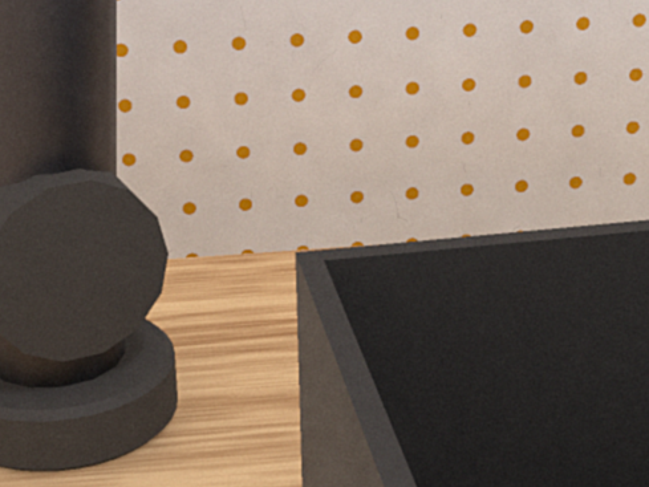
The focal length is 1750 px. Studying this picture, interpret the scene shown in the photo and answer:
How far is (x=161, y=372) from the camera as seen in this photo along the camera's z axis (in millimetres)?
871

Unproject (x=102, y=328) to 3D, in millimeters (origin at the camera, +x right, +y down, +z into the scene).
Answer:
(-106, 41, 836)

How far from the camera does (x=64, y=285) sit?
2.683 feet

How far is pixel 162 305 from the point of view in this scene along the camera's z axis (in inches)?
39.79

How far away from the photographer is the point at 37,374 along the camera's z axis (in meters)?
0.853

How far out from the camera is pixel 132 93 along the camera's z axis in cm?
111.0

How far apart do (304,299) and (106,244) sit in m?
0.189

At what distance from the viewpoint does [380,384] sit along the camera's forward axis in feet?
2.268

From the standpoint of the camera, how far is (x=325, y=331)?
61.2 cm

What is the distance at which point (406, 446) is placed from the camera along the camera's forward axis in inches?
27.79

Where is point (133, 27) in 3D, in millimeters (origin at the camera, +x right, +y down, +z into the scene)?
(-119, -135, 1092)

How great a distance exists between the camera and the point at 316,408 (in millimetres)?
652

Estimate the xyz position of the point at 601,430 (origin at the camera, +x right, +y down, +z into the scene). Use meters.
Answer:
(0.114, 0.077, 0.719)
